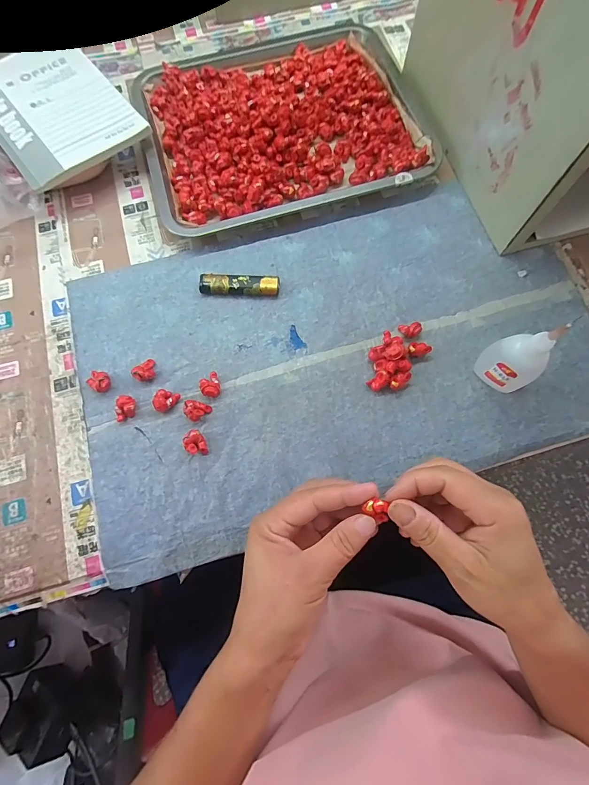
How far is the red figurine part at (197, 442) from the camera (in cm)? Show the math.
Endpoints: (182, 443), (207, 443)
Physical size: about 2.2 cm
Size in pixels = 207 - 182 = 25 px
Focal length: about 360 px
Distance = focal length * physical size / size in pixels = 360 * 2.2 / 25 = 31.7 cm
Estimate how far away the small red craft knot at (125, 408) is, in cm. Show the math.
Endpoints: (124, 395), (124, 422)
Physical size: about 2.5 cm
Size in pixels = 422 - 395 = 27 px
Distance = focal length * physical size / size in pixels = 360 * 2.5 / 27 = 33.3 cm
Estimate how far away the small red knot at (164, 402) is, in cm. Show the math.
Endpoints: (153, 395), (178, 402)
Physical size: about 2.4 cm
Size in pixels = sqrt((178 - 153)^2 + (402 - 395)^2) = 26 px
Distance = focal length * physical size / size in pixels = 360 * 2.4 / 26 = 33.2 cm
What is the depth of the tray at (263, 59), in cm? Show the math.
Endpoints: (148, 172), (419, 108)
Physical size: about 32.7 cm
Size in pixels = sqrt((419 - 148)^2 + (172 - 108)^2) = 278 px
Distance = focal length * physical size / size in pixels = 360 * 32.7 / 278 = 42.3 cm
